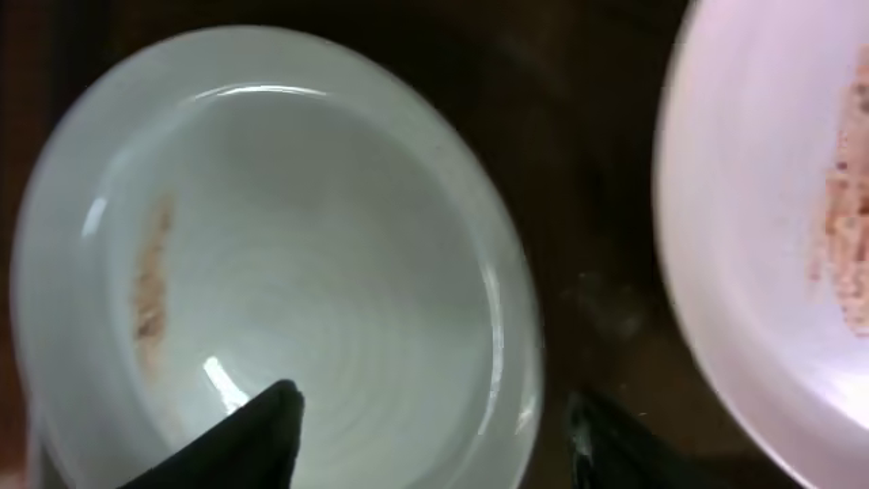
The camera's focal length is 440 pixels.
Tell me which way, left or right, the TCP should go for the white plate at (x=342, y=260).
I'd say left.
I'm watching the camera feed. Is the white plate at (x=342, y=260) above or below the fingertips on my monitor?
In the picture, the white plate at (x=342, y=260) is above the fingertips.
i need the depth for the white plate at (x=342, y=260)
The depth is 15.2 centimetres.
